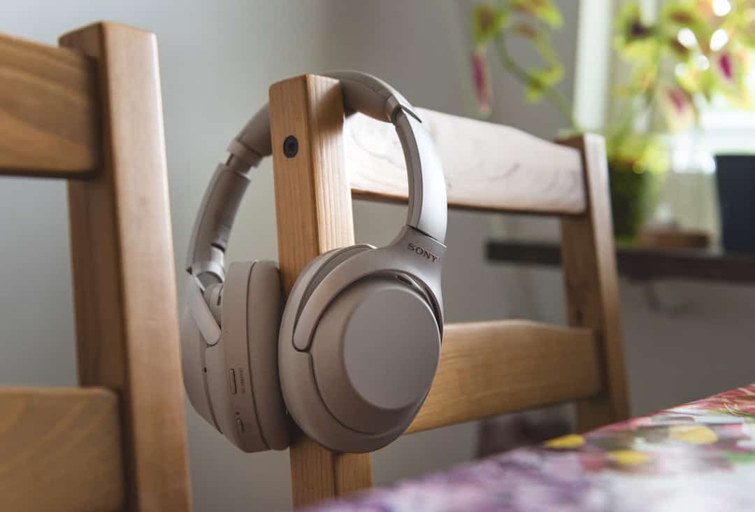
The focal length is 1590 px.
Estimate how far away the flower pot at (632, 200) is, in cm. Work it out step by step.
Edges: (625, 162), (631, 241)
Actual span parallel to the image plane ≈ 7.9 cm
Apparent span = √((631 - 625)² + (241 - 162)²) = 79 px
Depth = focal length · actual span / apparent span = 1590 · 7.9 / 79 = 159.0 cm
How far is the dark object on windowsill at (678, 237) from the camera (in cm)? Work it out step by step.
Edges: (638, 237), (710, 238)
Actual span parallel to the image plane ≈ 6.8 cm
Apparent span = √((710 - 638)² + (238 - 237)²) = 72 px
Depth = focal length · actual span / apparent span = 1590 · 6.8 / 72 = 150.2 cm
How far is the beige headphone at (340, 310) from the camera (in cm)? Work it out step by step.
Edges: (331, 72), (333, 452)
Actual span parallel to the image plane ≈ 17.1 cm
Apparent span = √((333 - 331)² + (452 - 72)²) = 380 px
Depth = focal length · actual span / apparent span = 1590 · 17.1 / 380 = 71.6 cm
